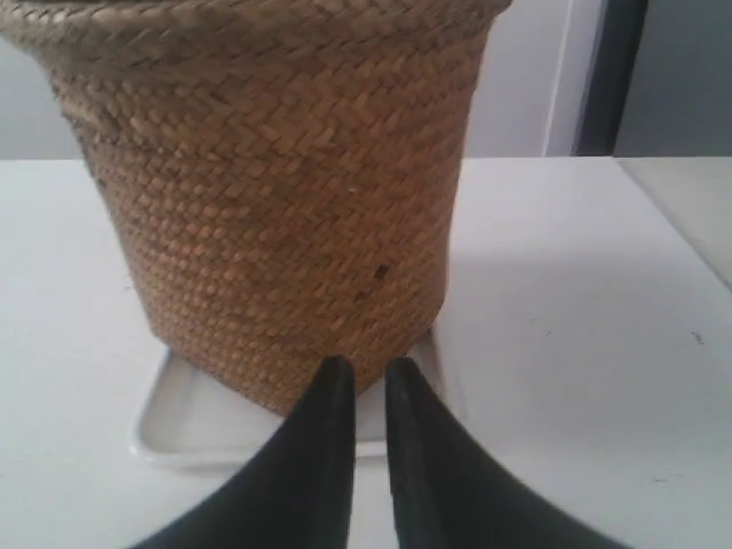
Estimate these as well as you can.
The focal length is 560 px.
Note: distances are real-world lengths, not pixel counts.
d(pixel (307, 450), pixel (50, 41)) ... 18.9 cm
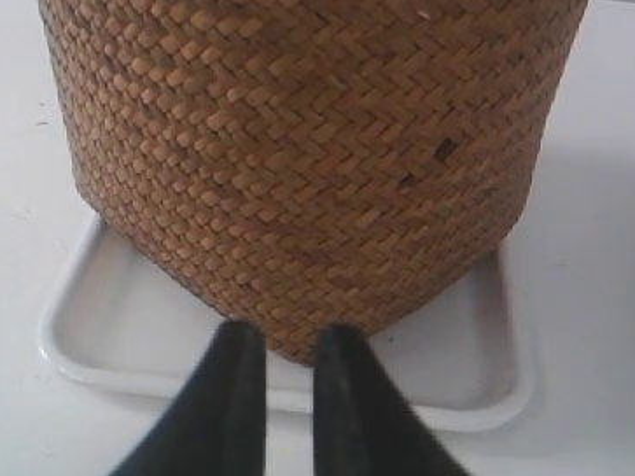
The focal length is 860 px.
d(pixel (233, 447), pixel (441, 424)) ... 22.7 cm
